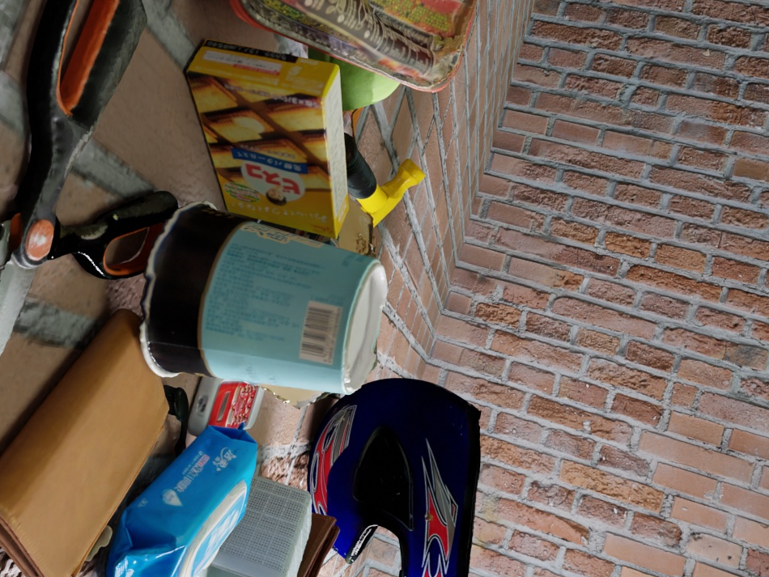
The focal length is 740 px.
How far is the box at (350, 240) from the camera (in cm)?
55.8
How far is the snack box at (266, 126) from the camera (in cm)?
48.5
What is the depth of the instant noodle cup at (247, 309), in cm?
44.0
